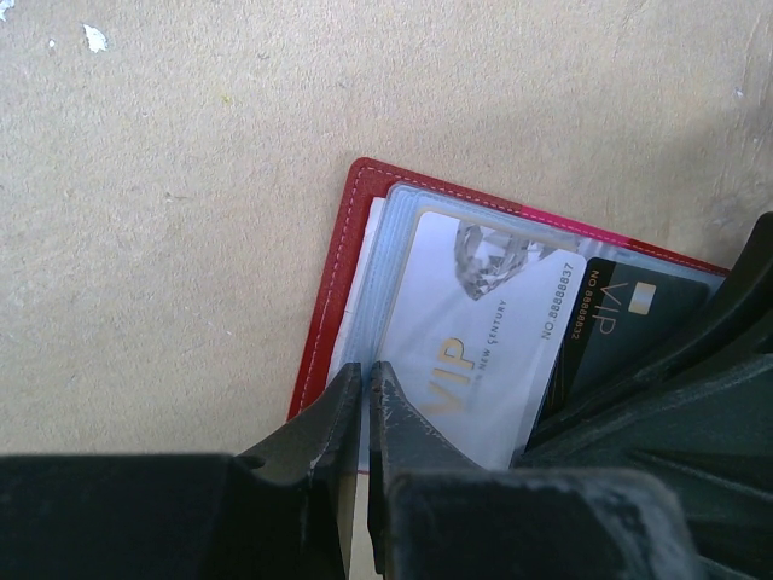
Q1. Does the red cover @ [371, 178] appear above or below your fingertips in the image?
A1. above

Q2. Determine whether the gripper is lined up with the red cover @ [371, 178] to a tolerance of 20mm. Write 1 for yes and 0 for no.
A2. 0

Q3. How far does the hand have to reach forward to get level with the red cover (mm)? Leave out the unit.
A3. 46

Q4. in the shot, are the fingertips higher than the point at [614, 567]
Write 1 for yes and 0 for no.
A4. 1

